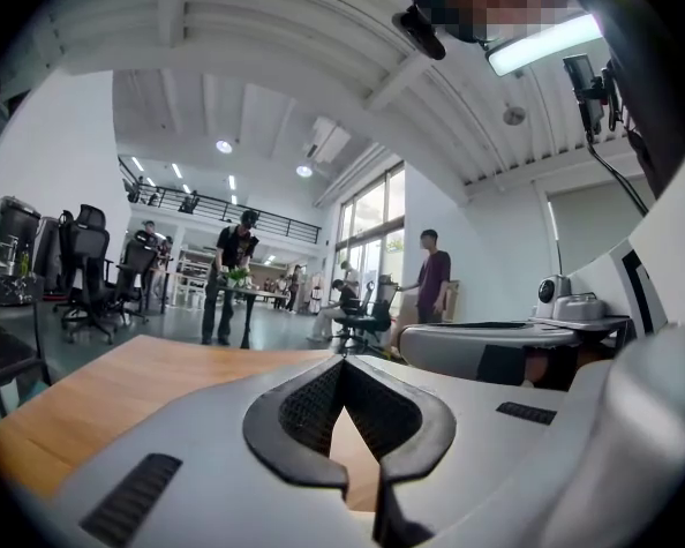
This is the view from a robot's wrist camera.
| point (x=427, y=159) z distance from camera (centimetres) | 170 |
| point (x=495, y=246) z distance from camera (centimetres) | 187 |
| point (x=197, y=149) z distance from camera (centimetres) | 436 |
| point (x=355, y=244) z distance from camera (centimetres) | 535 |
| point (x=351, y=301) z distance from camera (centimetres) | 275 |
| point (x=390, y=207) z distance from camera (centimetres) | 431 |
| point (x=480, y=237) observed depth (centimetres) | 206 |
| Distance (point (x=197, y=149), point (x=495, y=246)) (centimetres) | 874 |
